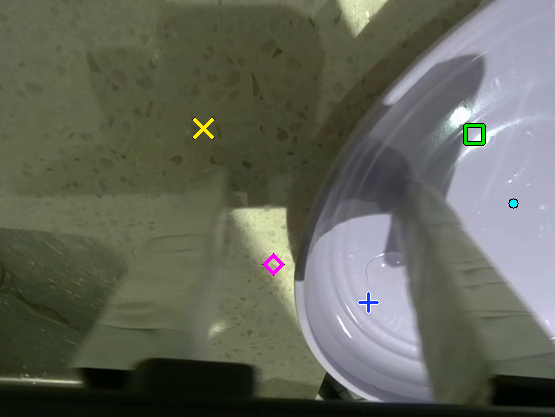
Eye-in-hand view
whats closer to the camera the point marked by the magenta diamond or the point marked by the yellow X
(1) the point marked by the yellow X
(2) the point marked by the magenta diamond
1

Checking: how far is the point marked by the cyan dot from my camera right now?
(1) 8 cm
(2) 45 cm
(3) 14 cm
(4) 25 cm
3

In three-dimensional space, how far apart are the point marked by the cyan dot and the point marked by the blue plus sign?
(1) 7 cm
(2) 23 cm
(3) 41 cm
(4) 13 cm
1

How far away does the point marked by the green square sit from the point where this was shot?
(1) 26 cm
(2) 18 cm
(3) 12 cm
3

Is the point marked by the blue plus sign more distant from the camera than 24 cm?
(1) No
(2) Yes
1

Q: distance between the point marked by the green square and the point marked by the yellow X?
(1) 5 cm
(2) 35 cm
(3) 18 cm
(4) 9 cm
4

